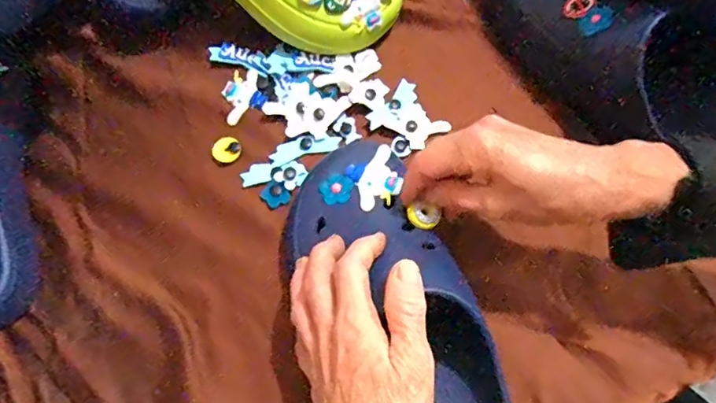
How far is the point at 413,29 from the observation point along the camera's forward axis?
1.665ft

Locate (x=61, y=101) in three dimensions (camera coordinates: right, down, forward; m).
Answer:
(-0.279, -0.094, 0.476)

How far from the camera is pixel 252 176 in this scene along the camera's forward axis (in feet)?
1.465

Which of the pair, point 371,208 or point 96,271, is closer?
point 371,208

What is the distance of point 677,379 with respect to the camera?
367 millimetres

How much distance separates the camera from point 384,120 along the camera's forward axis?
1.501ft

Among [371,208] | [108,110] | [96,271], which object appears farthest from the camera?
[108,110]

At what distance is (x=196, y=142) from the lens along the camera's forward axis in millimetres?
468

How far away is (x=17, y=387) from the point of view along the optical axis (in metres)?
0.388

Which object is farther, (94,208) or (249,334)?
(94,208)

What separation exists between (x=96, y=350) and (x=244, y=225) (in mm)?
149

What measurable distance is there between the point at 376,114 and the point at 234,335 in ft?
0.740

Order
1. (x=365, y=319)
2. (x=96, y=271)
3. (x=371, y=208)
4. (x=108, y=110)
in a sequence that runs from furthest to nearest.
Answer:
(x=108, y=110) → (x=96, y=271) → (x=371, y=208) → (x=365, y=319)

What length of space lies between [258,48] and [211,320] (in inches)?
10.59

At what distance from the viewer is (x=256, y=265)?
42.0 cm

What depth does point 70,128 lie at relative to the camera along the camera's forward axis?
47.8cm

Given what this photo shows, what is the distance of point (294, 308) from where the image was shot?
0.324 meters

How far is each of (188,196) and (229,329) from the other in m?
0.125

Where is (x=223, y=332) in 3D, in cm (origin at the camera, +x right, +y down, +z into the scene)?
(-10.6, 10.3, 39.7)

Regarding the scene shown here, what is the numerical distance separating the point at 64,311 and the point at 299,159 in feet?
0.745

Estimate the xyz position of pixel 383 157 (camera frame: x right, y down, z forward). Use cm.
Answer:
(2.0, -3.3, 38.8)

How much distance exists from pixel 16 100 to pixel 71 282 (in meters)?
0.176

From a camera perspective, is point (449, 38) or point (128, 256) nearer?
point (128, 256)
